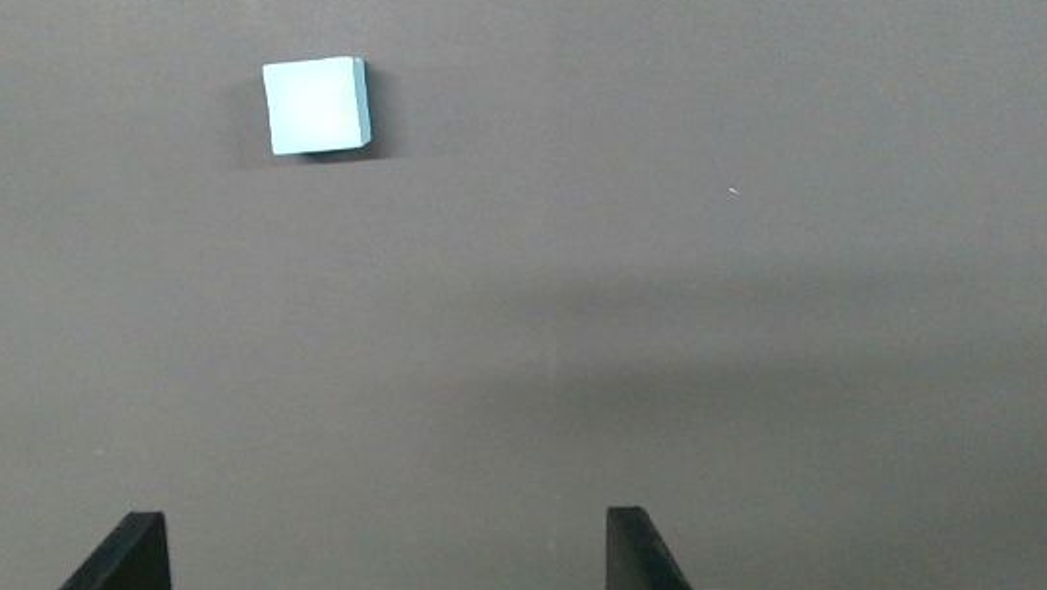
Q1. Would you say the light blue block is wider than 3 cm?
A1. yep

